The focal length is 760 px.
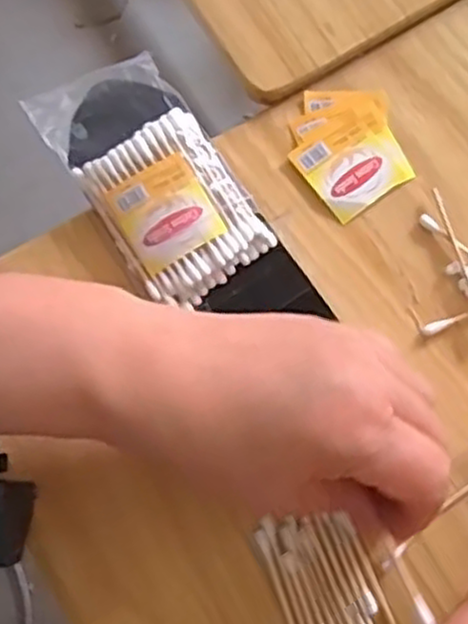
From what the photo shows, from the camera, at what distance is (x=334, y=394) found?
253 mm

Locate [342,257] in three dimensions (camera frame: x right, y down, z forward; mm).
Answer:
(50, -25, 340)

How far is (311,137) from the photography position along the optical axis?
0.349 meters

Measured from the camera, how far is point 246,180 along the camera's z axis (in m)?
0.353

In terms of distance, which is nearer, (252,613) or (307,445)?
(307,445)

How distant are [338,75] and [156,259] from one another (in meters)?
0.125

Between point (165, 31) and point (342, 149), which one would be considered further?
point (165, 31)

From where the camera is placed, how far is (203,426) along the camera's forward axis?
0.256 meters

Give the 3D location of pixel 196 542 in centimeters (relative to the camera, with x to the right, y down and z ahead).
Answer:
(-1.4, 9.3, 32.0)

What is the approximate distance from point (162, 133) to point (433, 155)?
0.126 meters

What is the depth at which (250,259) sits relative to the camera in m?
0.339

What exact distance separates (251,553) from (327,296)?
0.113 m

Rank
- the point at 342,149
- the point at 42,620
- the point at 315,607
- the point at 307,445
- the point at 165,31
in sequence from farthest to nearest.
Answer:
the point at 165,31 → the point at 42,620 → the point at 342,149 → the point at 315,607 → the point at 307,445

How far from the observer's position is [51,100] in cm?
35.5

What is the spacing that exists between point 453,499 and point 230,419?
119 millimetres

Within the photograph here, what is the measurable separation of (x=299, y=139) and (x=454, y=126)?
7.4 centimetres

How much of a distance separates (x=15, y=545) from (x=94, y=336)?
82 mm

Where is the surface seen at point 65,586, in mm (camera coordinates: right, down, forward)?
(-65, 108, 320)

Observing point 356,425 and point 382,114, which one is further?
point 382,114

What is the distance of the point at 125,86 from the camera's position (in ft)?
1.175

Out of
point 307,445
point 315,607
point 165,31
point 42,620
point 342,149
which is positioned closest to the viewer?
point 307,445

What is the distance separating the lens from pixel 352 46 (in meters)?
0.353

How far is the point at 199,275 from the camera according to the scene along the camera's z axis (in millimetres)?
332
